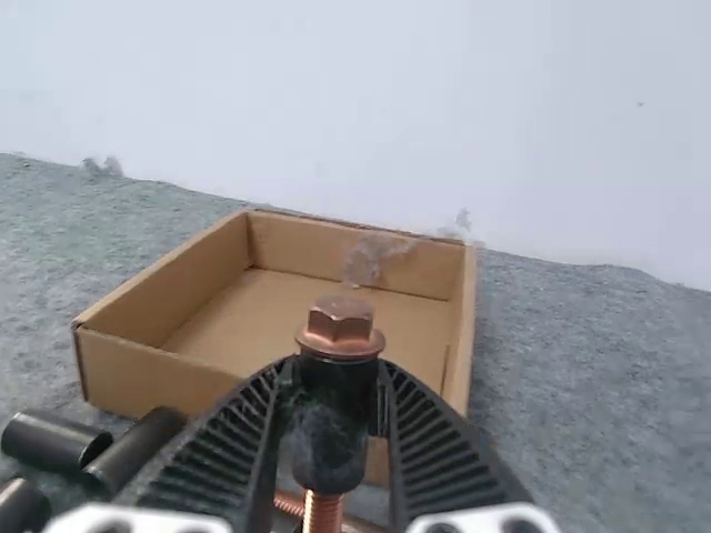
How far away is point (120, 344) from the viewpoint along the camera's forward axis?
0.21 metres

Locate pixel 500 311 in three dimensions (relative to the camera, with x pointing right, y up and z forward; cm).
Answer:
(9.2, -3.0, 34.3)

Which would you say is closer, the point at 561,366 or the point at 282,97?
the point at 561,366

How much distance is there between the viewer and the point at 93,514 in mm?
71

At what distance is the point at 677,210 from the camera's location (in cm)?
41.7

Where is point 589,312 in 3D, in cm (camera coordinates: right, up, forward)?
(15.6, -3.2, 35.1)

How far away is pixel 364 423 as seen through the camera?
0.392 ft

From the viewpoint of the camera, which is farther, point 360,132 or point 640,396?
point 360,132

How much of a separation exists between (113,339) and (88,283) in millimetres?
142

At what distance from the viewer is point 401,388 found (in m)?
0.11

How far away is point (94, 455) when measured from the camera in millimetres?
193

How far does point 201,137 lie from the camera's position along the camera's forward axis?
502 millimetres

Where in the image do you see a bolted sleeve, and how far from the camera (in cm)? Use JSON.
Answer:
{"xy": [328, 434], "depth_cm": 11.5}

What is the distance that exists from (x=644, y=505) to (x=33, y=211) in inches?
18.97

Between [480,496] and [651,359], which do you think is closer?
[480,496]

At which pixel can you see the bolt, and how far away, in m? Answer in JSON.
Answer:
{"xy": [339, 325], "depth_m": 0.113}

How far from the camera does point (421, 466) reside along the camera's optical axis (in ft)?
0.29

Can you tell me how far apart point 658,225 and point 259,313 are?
0.34 m

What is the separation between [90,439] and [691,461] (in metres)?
0.26
